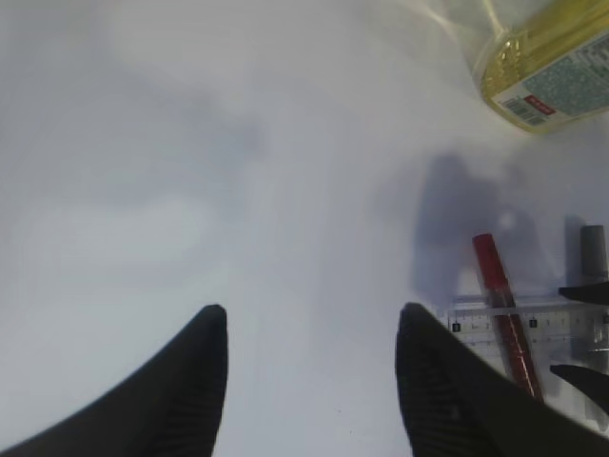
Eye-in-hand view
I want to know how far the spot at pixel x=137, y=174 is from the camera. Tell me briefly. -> Measured from the camera, the spot at pixel x=137, y=174 is 27.7 cm away.
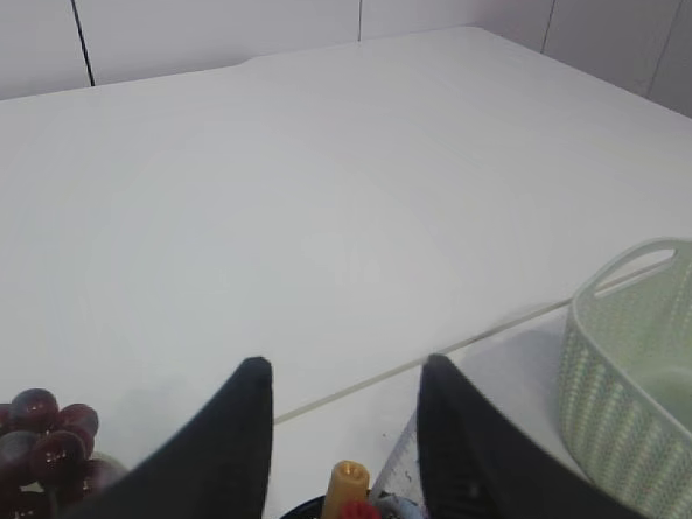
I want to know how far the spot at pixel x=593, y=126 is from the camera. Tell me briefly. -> Measured from the camera, the spot at pixel x=593, y=126 is 66.8 cm away.
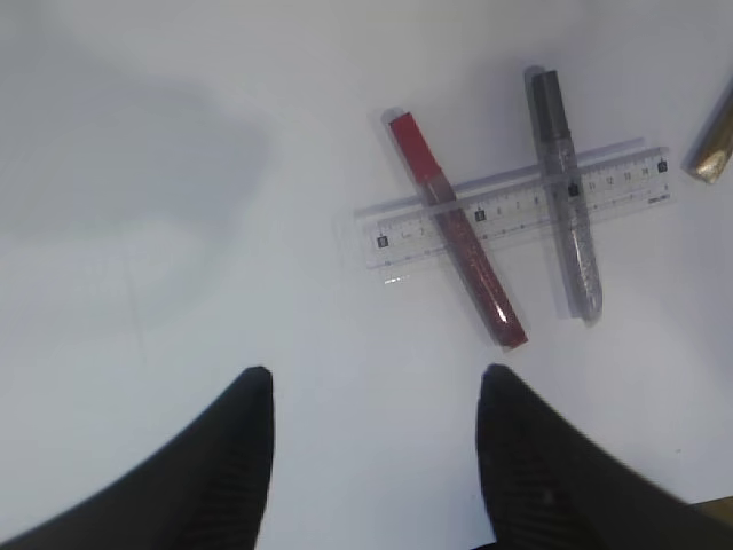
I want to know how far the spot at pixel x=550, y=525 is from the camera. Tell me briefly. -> Measured from the camera, the spot at pixel x=550, y=525 is 8.0 cm away.
